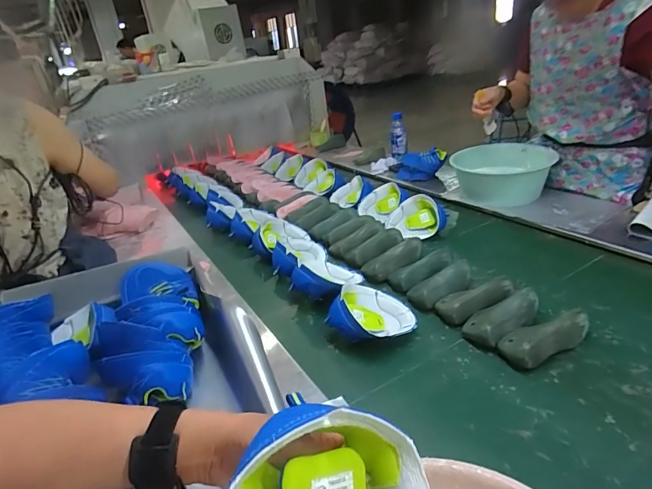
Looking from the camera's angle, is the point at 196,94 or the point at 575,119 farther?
the point at 196,94

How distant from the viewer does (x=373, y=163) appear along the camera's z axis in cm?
181.9

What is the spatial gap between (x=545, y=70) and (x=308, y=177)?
941 millimetres

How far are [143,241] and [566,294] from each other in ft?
4.19

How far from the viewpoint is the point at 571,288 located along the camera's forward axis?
898 mm

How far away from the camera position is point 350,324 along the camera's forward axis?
2.610 feet

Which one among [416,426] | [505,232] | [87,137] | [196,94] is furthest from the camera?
[196,94]

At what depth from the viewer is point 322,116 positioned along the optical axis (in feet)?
7.62

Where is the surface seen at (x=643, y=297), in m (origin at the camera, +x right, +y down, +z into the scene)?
(0.657, 0.109, 0.837)

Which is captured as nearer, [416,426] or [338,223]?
[416,426]

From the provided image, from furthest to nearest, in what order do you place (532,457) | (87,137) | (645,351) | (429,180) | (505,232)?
(87,137), (429,180), (505,232), (645,351), (532,457)

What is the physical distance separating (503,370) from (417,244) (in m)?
0.42

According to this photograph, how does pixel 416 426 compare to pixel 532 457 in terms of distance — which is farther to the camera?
pixel 416 426

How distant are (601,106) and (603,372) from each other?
80.2 centimetres

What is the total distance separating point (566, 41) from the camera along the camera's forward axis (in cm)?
112.1

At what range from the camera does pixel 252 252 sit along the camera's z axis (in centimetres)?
120.8

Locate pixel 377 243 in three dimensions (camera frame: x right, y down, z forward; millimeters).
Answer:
(142, -2, 1109)

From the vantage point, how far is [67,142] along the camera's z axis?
3.252 ft

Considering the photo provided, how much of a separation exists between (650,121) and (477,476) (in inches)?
49.57

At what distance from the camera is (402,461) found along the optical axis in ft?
0.97

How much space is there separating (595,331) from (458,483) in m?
0.53

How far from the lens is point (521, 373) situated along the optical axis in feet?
2.29

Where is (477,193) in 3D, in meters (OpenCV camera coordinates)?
(0.506, -0.172, 1.355)
